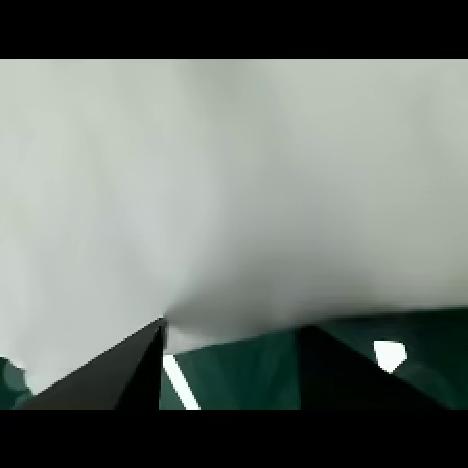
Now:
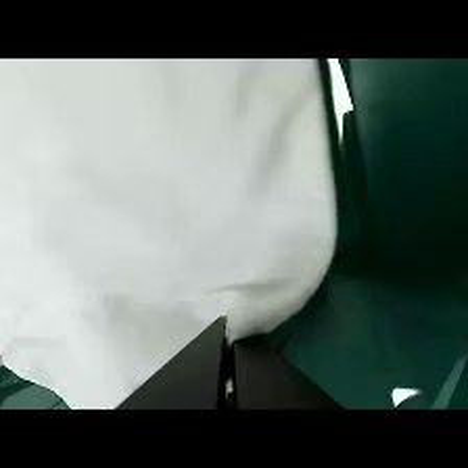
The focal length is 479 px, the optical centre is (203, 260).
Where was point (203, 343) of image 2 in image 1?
on the gripper
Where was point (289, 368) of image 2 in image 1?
on the gripper
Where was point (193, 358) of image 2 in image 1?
on the gripper
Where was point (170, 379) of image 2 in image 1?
on the gripper
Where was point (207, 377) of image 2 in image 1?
on the gripper
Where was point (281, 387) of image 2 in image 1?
on the gripper
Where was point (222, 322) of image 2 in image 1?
on the gripper
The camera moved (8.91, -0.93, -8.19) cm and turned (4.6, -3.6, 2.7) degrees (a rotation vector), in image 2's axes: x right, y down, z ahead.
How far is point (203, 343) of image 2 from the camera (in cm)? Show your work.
Match in image 1: it moves with the camera, so can't triangulate
Depth by eye ~ 14.0 cm
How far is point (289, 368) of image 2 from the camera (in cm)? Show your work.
Match in image 1: it moves with the camera, so can't triangulate
Depth by eye ~ 12.1 cm
